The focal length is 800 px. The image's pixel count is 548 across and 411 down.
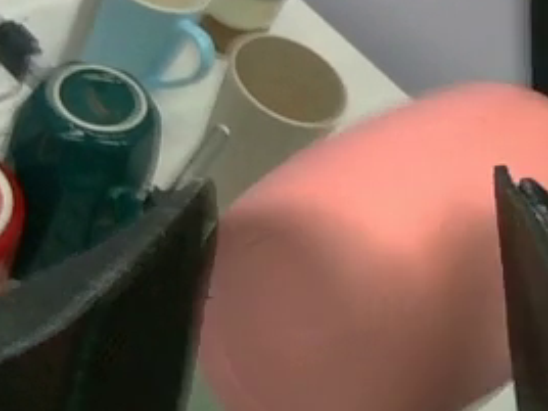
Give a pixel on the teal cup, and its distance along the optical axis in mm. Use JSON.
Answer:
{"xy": [86, 150], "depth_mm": 407}

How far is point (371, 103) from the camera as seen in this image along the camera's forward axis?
30.59 inches

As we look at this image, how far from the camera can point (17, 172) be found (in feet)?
1.391

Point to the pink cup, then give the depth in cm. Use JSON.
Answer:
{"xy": [389, 260], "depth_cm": 15.0}

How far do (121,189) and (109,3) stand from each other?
21.4cm

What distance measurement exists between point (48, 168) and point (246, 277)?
0.274 metres

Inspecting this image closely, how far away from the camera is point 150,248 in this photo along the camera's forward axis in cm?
11.6

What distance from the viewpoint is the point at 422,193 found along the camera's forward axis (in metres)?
0.162

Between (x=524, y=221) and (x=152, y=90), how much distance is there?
1.853 feet

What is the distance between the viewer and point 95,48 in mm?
621

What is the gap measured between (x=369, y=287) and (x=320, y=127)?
15.00 inches

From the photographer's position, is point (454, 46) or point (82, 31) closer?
point (82, 31)

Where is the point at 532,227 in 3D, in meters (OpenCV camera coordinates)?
(0.039, 0.004, 0.117)

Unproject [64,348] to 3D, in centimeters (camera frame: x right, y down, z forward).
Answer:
(-2.1, 1.4, 8.9)

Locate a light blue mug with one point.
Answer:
(154,7)

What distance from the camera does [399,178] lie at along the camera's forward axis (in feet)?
0.534

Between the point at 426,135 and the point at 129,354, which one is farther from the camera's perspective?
the point at 426,135

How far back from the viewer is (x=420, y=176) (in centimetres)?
16.4

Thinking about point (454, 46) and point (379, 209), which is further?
point (454, 46)

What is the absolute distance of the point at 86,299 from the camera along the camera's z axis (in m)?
0.097
